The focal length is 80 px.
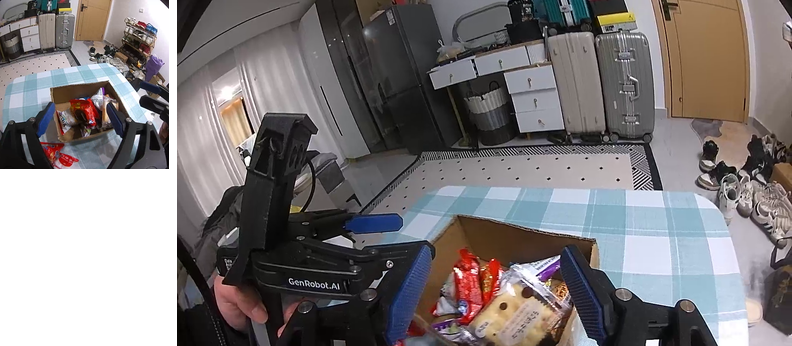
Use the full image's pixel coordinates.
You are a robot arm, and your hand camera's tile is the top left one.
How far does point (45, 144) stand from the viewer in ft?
0.69

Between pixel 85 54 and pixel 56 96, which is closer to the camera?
pixel 56 96

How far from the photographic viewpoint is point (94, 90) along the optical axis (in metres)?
0.34

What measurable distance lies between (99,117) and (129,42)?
202.4 cm

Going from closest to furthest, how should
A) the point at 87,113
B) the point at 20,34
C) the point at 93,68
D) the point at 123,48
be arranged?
the point at 87,113, the point at 93,68, the point at 20,34, the point at 123,48

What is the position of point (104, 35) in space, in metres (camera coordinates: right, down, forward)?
(0.769, -1.786, 2.522)

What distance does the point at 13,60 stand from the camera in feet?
4.20

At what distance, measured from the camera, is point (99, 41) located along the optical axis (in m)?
2.69

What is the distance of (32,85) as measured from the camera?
1.229ft

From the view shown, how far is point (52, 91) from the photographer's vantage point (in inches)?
9.86

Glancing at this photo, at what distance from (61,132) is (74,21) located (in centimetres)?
184.0

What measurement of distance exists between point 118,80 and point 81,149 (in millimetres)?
467

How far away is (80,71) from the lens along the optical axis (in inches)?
20.09

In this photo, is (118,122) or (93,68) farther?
(93,68)

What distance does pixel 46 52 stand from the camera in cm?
162.1

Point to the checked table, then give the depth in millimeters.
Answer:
[30, 83], 378 millimeters

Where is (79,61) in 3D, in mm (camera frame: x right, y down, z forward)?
(-93, -480, 1597)

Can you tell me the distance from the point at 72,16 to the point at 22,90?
65.85 inches
